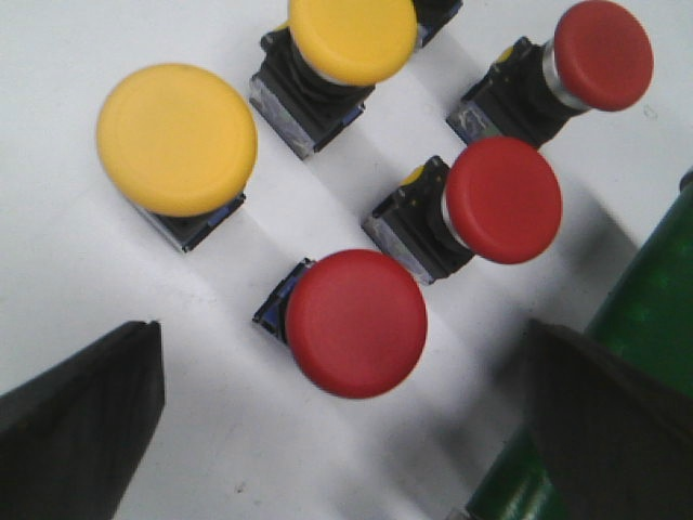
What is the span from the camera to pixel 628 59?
17.8cm

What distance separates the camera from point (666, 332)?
0.173 meters

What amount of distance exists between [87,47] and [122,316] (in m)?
0.101

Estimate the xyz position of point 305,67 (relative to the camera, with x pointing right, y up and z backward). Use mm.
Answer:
(-13, 51, -161)

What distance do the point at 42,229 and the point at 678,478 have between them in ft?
0.632

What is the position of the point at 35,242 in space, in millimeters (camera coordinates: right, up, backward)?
(-108, -2, -185)

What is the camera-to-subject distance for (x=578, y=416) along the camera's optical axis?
8.5cm

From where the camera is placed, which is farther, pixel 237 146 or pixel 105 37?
pixel 105 37

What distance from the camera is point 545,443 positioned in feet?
0.309

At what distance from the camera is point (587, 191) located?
0.848 ft

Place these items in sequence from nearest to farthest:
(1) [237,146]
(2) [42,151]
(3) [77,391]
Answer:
(3) [77,391] → (1) [237,146] → (2) [42,151]

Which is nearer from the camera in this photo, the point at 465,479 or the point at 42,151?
the point at 42,151

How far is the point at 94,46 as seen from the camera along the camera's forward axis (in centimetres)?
20.0

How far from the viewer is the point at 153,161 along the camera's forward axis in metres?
0.128

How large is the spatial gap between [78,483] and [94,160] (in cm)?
14.7

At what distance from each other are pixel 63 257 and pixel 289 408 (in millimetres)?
98

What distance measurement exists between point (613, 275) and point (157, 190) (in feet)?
0.712

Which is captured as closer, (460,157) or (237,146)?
(237,146)

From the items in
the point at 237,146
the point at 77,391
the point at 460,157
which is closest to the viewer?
the point at 77,391

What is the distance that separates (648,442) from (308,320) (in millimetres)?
81

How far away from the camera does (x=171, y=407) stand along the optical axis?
19.0 centimetres

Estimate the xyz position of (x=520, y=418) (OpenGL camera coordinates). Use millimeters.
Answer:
(75, -79, -231)

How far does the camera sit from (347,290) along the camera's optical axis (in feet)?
0.451
